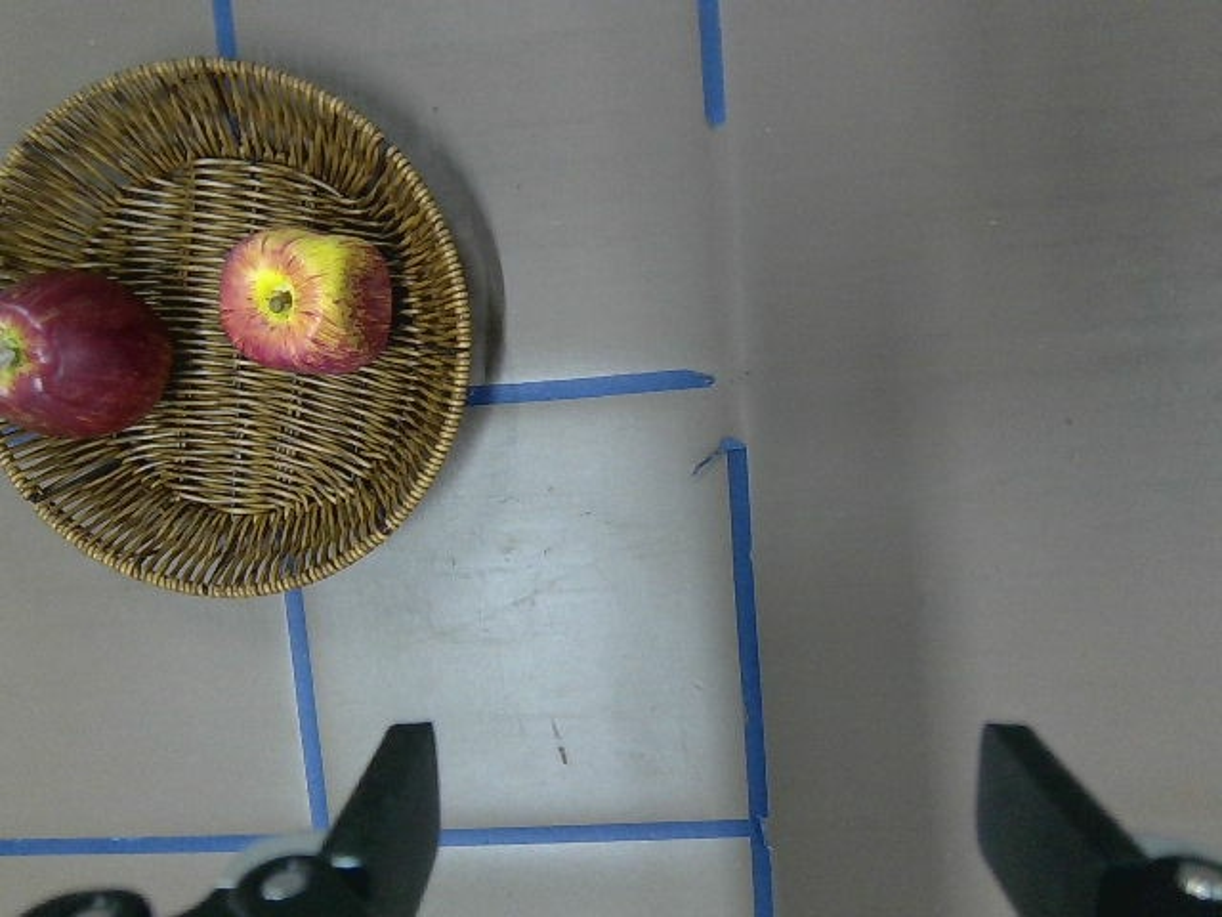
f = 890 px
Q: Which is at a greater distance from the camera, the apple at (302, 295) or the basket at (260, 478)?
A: The basket.
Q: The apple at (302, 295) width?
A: Roughly 7.2 cm.
